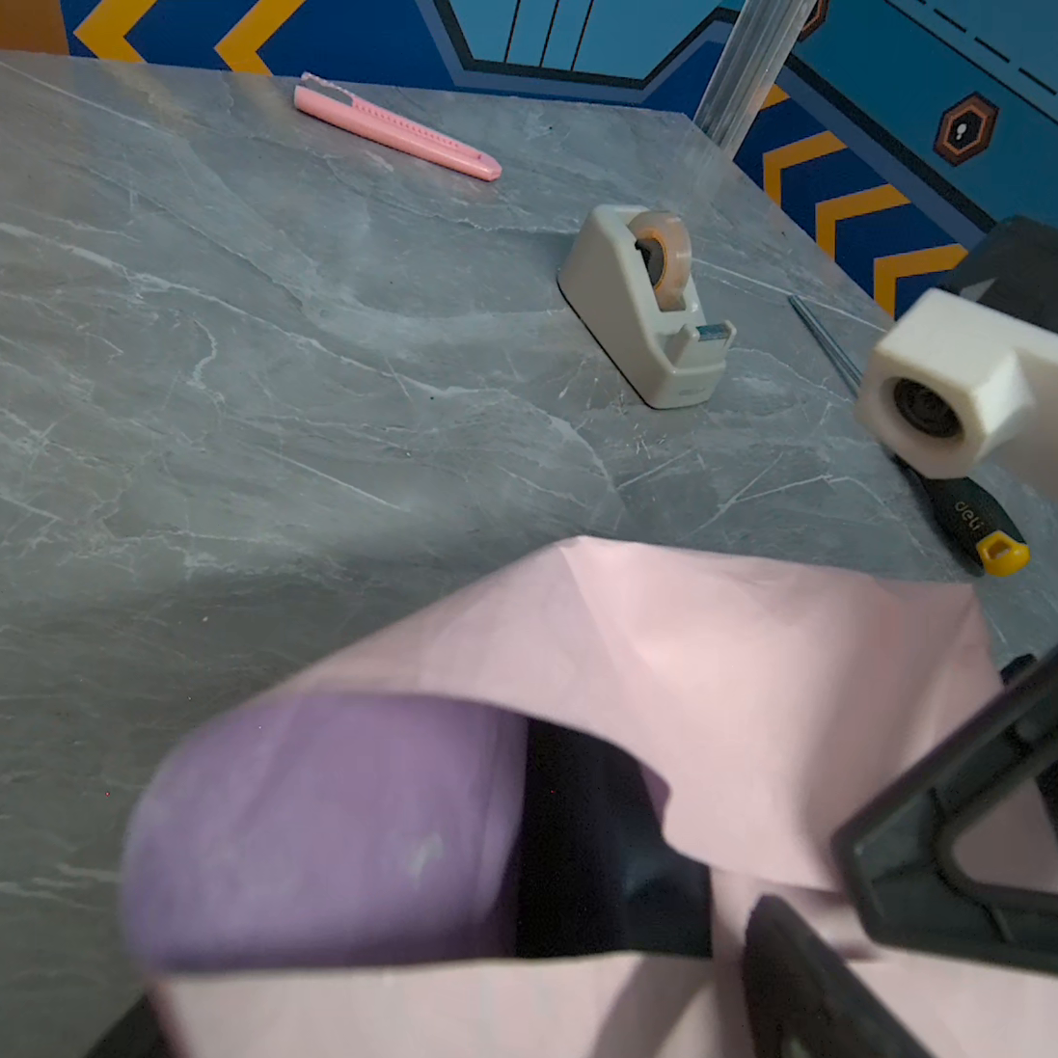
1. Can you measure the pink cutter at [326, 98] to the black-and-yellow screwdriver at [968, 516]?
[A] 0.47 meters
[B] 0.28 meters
A
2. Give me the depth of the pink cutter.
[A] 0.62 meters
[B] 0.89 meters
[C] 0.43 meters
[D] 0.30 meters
C
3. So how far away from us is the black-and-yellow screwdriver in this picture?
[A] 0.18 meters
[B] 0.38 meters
B
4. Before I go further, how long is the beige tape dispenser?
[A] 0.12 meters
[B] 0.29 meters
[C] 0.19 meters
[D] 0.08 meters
A
